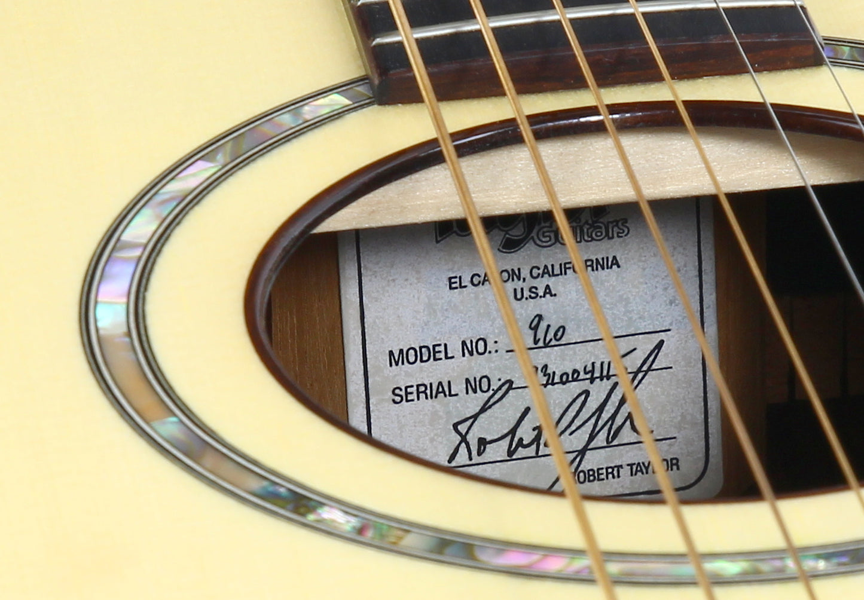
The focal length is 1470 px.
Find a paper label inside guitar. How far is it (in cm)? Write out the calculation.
Pixel: (476, 370)
Edge pixels: (344, 323), (704, 367)
Apparent size = √((704 − 344)² + (367 − 323)²) = 363 px
True size ≈ 5.9 cm
Depth = focal length × true size / apparent size = 1470 × 5.9 / 363 = 23.9 cm
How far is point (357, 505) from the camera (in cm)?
16.1
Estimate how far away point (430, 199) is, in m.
0.202
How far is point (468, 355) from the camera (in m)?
0.237
